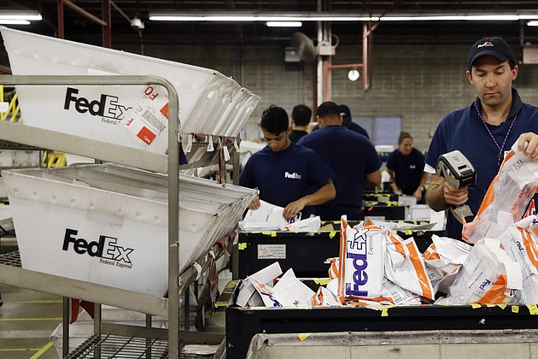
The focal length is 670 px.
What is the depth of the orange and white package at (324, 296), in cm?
188.8
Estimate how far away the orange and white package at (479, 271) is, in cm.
176.7
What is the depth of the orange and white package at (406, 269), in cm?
188.4
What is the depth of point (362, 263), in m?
1.83
